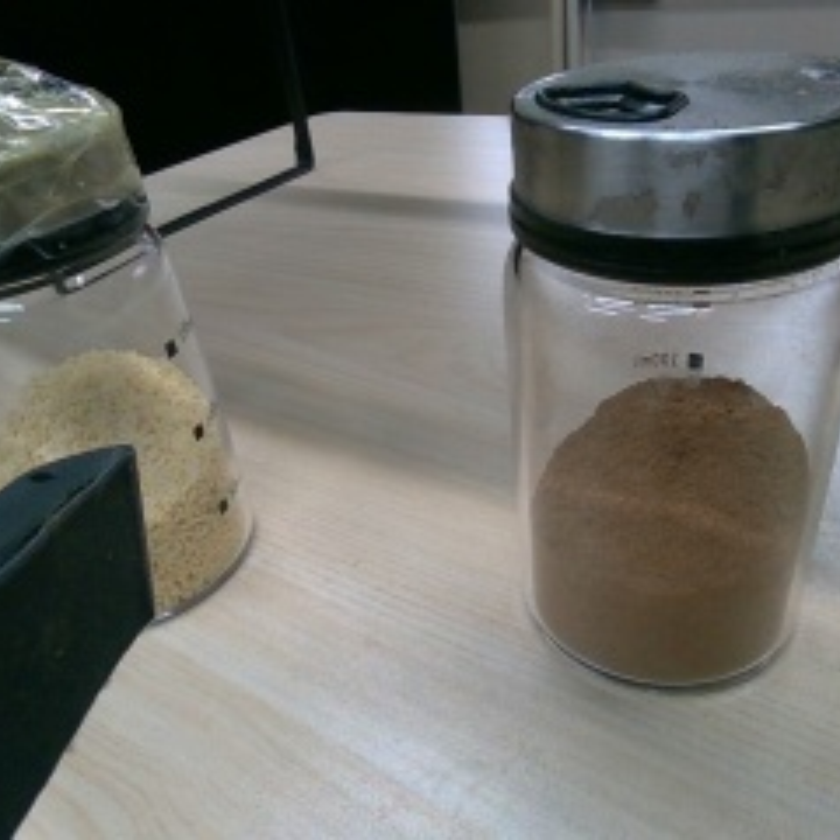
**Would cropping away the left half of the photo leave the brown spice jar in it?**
yes

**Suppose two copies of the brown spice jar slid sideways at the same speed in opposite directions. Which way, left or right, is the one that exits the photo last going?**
left

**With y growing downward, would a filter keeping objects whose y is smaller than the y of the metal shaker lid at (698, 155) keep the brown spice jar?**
no

